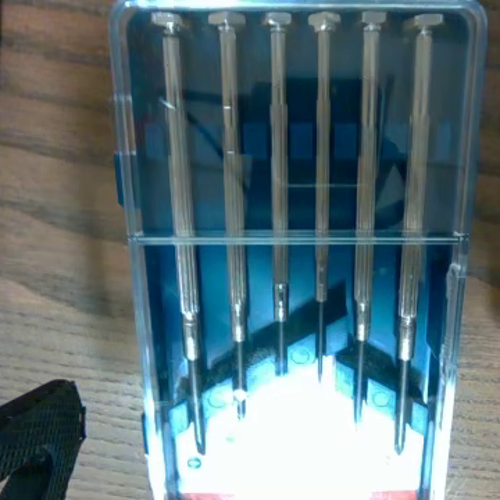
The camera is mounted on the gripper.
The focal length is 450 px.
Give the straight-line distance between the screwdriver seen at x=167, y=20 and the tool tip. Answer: 0.082 metres.
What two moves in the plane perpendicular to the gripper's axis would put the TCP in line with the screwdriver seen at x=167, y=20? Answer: Left 0.025 metres, up 0.074 metres.
